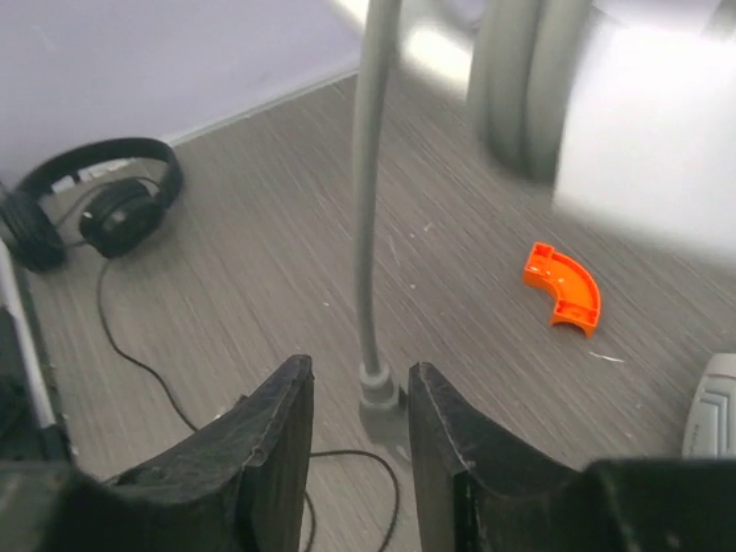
Q: Is it left or right that the ear cup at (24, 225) needs to move in order to be horizontally centred in the image?
A: right
Q: Based on the image, is the ear cup more than 1 inch across? Yes or no?
A: yes
Q: Identify the direction, left or right, in which the small black headphones must move to be horizontally centred in the picture.
A: right
